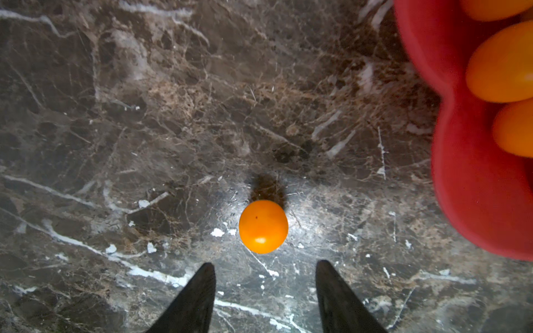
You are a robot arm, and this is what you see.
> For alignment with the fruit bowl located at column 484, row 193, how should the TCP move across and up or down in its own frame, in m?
Shift 0.102m to the right and 0.038m up.
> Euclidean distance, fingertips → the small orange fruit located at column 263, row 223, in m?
0.027m in a straight line.
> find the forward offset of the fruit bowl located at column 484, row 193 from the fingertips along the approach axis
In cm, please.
1.1cm.
